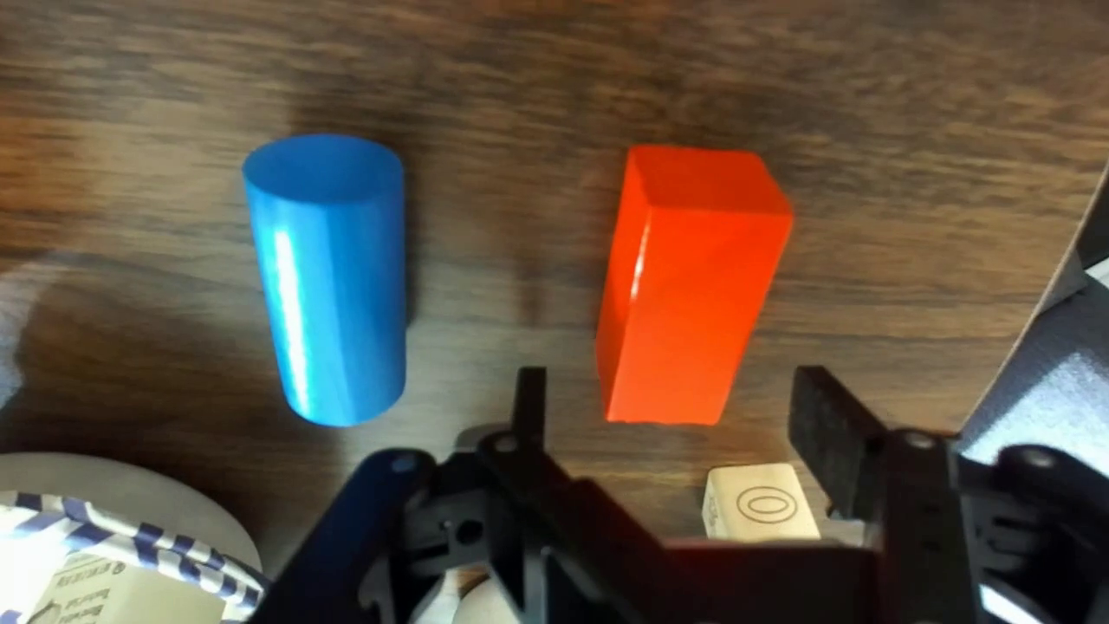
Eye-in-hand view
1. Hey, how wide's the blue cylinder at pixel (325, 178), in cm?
2.8 cm.
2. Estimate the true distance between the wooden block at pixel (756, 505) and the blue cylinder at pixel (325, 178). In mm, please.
163 mm.
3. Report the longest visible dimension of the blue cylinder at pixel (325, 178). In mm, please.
65 mm.
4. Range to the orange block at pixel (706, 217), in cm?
11.6 cm.
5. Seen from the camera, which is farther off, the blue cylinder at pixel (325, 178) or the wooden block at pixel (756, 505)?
The wooden block.
